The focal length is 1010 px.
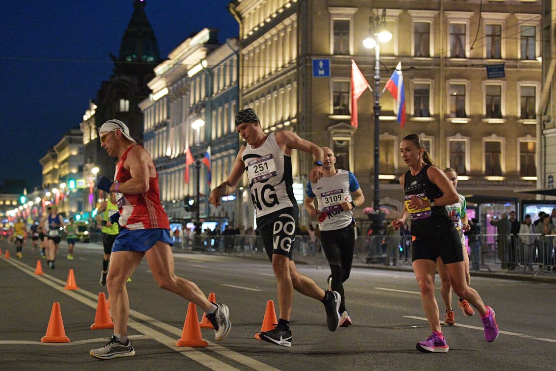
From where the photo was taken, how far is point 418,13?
2243 inches

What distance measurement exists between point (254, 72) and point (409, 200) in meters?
59.9

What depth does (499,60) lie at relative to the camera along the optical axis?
57738 millimetres

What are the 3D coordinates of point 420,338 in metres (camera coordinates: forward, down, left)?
(9.83, 1.49, -1.39)

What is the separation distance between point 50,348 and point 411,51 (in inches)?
1962

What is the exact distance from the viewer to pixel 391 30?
56597 millimetres

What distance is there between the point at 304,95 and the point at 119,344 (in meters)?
49.4

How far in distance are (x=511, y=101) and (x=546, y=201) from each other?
24959 mm

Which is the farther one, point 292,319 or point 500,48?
point 500,48

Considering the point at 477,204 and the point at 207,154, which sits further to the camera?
the point at 207,154

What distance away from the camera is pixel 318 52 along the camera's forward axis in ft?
187

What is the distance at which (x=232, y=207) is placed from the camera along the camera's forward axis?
7109 centimetres

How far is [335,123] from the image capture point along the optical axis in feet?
186

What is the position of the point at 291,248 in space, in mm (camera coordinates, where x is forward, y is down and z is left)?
(9326, 584, -125)

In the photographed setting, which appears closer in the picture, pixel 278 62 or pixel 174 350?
pixel 174 350

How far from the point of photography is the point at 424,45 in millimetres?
57298

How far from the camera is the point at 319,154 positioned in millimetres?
9077

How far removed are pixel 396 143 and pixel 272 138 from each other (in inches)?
1902

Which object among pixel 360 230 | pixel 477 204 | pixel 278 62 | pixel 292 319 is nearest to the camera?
pixel 292 319

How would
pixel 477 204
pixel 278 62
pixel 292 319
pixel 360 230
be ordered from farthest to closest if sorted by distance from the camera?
1. pixel 278 62
2. pixel 360 230
3. pixel 477 204
4. pixel 292 319

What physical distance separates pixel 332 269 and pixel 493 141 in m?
48.3

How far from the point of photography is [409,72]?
5693 cm

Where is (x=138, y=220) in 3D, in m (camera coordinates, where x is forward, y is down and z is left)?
(8.64, 0.30, 1.20)
